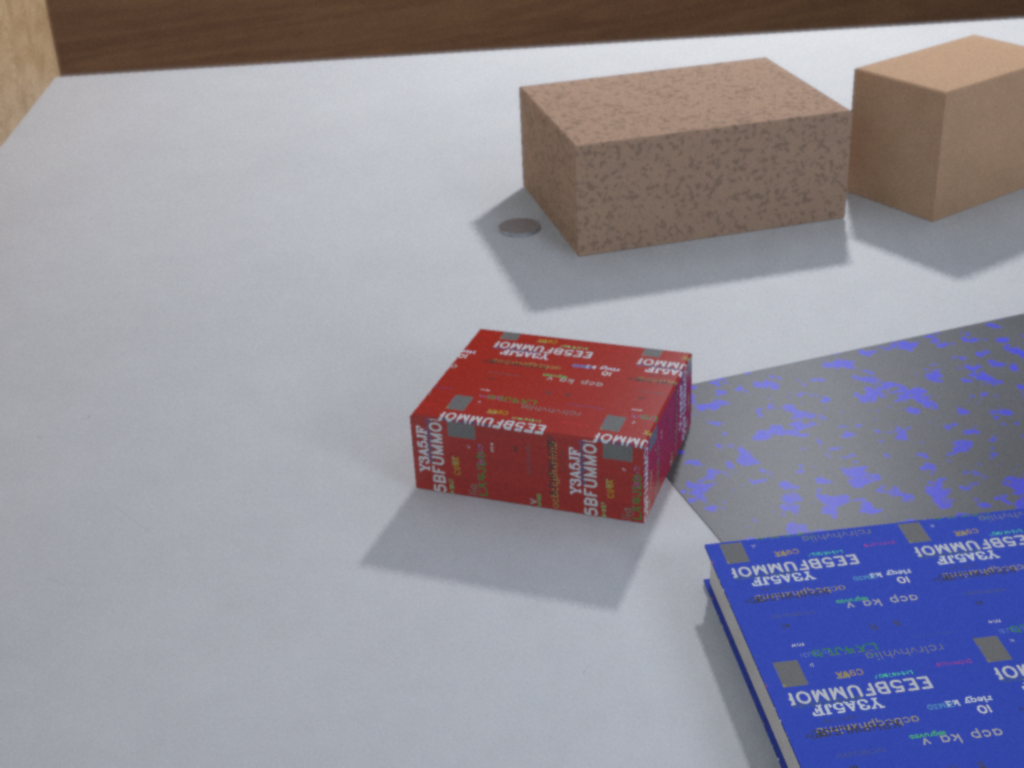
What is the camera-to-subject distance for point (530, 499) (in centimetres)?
48.1

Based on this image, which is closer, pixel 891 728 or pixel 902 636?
pixel 891 728

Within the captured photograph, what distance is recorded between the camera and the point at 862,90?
696 mm

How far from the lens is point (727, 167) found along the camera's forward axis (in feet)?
2.184

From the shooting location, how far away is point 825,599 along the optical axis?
408mm

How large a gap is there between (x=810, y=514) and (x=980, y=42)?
14.25 inches

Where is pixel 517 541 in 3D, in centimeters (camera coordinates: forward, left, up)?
(46.6, -0.2, -5.2)

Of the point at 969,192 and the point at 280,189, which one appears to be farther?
the point at 280,189

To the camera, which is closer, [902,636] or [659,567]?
[902,636]

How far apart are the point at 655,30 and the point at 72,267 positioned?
263.6 centimetres

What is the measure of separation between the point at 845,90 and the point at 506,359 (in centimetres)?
45.2

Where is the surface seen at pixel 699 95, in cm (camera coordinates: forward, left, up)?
(70.0, -9.3, 14.2)

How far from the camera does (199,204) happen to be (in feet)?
2.466

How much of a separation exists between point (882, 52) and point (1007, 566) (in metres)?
0.602

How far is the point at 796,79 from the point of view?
716 millimetres

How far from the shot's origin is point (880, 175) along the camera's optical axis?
70.3 centimetres

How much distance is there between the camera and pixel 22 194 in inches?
30.60
